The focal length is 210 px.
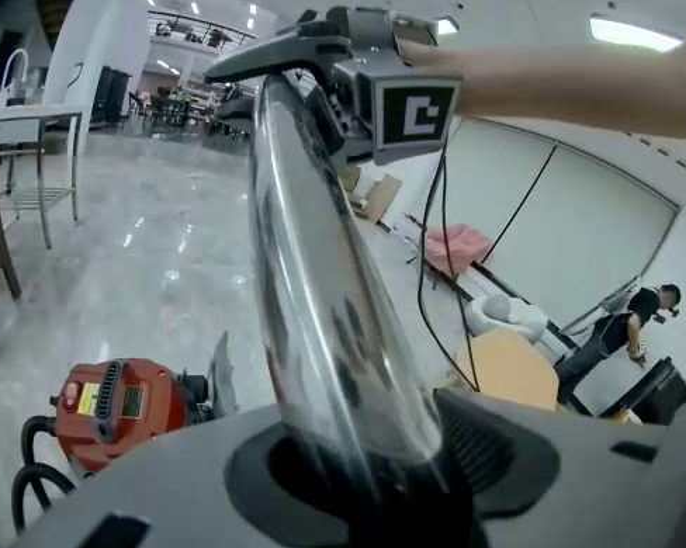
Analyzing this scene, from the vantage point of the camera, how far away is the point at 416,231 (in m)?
3.247

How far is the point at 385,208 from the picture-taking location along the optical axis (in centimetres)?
410.4

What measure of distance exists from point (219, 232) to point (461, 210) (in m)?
3.144

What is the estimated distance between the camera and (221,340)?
0.498m

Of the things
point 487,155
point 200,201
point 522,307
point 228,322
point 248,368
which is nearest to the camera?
point 248,368

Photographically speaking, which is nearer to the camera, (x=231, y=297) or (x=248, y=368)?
(x=248, y=368)

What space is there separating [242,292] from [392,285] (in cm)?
137.6

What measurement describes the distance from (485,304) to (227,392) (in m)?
2.321

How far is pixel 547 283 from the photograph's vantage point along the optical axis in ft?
5.966

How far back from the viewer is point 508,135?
2286 millimetres

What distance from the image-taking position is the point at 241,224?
1979 millimetres

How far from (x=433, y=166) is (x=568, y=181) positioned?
215.5 cm

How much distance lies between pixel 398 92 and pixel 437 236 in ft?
9.308

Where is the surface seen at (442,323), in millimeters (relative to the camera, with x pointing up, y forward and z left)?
(-463, 1786, -909)

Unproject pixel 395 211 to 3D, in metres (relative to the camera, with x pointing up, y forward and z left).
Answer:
(1.217, 3.927, -0.981)

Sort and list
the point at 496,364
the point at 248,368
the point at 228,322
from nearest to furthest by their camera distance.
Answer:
the point at 496,364 < the point at 248,368 < the point at 228,322

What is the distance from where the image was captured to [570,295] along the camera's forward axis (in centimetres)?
156.7

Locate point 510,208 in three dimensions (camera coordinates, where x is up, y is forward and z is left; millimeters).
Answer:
(947, 2274, -2222)

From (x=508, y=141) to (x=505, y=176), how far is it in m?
0.608

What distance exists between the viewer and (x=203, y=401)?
14.57 inches

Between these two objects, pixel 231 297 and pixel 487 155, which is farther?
pixel 487 155

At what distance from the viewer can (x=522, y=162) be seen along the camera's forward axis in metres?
2.129

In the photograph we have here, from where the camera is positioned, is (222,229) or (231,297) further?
(222,229)
